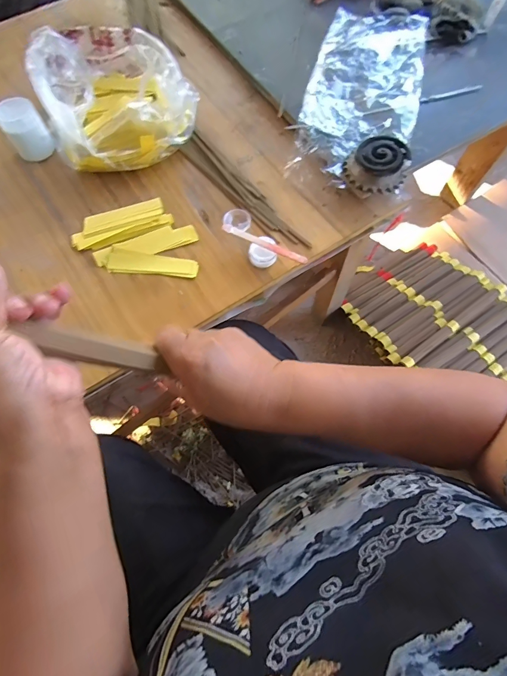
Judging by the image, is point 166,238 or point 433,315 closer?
point 166,238

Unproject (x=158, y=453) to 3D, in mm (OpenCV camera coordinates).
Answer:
(-211, 258, 801)

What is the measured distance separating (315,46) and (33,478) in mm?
755

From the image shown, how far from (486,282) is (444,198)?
1.197 feet

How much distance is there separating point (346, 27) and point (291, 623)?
82.8 cm

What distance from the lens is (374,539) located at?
21.3 cm

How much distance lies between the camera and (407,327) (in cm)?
81.8

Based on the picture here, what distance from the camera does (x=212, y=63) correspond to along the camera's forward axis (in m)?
0.64

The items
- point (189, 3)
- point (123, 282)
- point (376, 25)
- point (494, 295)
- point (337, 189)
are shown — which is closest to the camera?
point (123, 282)

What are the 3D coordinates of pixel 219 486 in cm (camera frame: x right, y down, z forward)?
(-7.3, 32.2, 78.1)

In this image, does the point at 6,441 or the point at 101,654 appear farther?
the point at 101,654

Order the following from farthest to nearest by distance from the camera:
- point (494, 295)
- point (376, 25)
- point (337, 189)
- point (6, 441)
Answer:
point (494, 295) > point (376, 25) > point (337, 189) > point (6, 441)

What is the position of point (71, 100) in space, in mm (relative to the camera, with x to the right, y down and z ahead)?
(-289, -377, 571)

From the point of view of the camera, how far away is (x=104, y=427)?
816mm

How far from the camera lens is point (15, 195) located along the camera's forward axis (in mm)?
545

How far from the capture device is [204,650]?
0.638 feet

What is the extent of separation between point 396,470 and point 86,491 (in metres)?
0.22

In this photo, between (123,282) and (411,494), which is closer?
(411,494)

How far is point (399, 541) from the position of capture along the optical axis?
0.20 meters

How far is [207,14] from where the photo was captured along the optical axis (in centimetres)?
67.6

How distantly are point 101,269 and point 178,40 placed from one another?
49.0cm

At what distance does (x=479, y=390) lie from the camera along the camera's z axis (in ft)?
0.91

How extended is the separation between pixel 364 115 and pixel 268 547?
0.61m
